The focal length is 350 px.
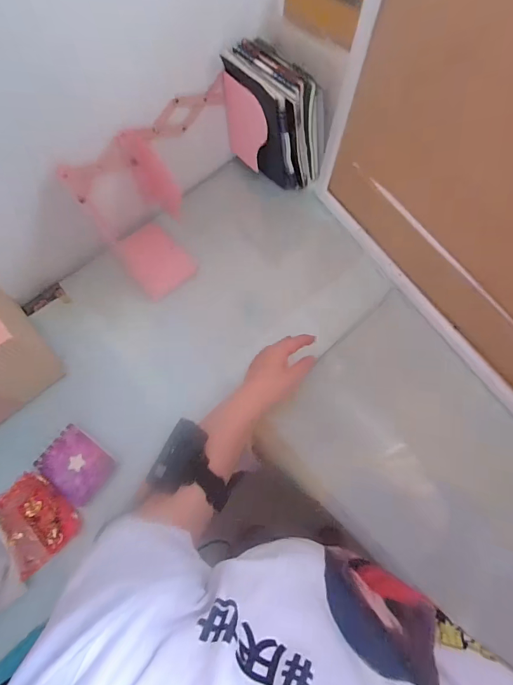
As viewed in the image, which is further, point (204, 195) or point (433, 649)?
point (204, 195)

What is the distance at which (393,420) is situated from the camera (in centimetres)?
58.9

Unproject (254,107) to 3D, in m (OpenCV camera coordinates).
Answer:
(-0.003, -0.394, 0.591)

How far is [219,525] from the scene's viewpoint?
1.627 feet

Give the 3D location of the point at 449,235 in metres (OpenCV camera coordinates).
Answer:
(0.292, -0.162, 0.536)

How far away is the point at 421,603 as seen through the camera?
0.327 meters

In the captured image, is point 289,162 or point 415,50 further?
point 289,162

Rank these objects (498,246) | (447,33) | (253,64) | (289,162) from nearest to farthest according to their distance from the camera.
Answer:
(447,33) < (498,246) < (253,64) < (289,162)

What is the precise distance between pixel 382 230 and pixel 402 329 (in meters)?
0.175

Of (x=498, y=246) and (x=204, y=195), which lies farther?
(x=204, y=195)

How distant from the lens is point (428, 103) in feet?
1.547

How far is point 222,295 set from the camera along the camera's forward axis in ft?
2.271

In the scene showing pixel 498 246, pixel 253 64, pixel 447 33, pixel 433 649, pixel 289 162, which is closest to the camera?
pixel 433 649

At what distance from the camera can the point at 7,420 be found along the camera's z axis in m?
0.535

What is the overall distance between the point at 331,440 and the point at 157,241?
0.478 m

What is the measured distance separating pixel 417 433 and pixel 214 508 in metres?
0.359

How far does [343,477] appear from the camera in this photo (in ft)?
1.922

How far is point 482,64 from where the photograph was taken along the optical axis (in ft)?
1.366

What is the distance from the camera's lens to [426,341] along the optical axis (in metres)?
0.583

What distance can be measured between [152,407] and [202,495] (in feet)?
0.928

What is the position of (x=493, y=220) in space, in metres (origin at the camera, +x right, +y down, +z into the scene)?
(0.328, -0.169, 0.488)

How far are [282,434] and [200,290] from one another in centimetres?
31.4

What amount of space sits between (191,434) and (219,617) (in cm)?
17.2
